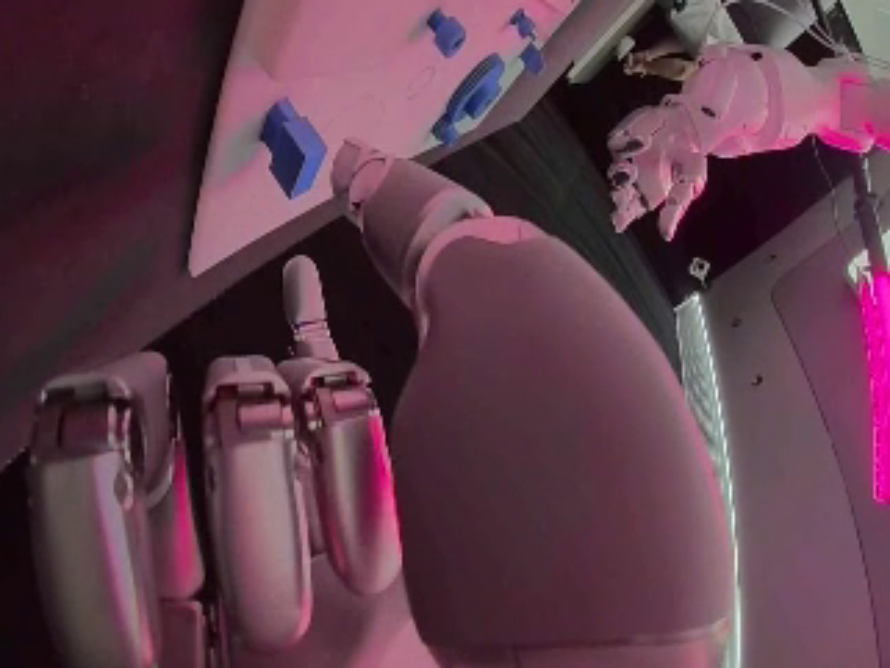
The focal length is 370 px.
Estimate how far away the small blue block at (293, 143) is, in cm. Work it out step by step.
Real span ~ 1.9 cm
Opposite edges: (271, 161), (313, 129)
Span in the image = sqrt((313 - 271)**2 + (161 - 129)**2) = 53 px
Depth = focal length * real span / span in the image = 370 * 1.9 / 53 = 13.3 cm
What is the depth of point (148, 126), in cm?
9.5
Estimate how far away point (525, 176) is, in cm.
163.3
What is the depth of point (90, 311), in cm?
12.9
